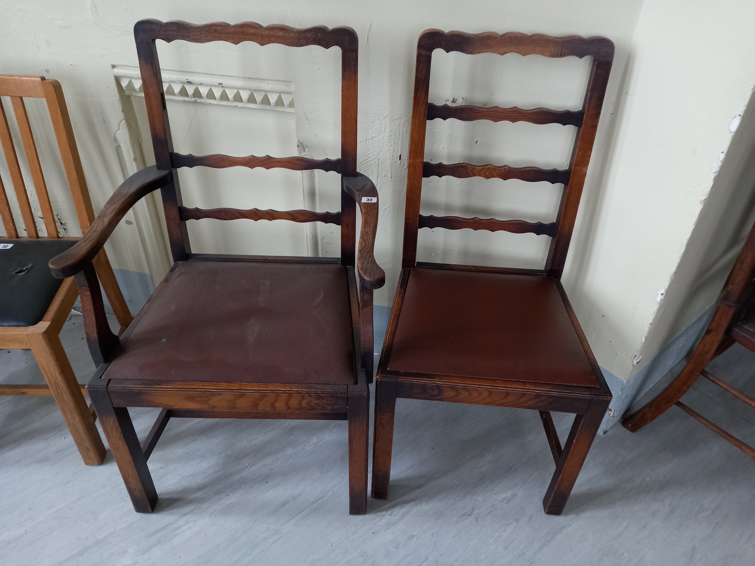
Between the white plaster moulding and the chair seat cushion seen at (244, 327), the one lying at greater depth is the white plaster moulding.
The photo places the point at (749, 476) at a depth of 1.66 metres.
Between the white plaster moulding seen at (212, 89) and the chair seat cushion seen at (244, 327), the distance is 0.61 metres.
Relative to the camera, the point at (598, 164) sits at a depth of 1.57 metres.
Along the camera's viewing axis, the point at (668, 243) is 1.46 metres out.
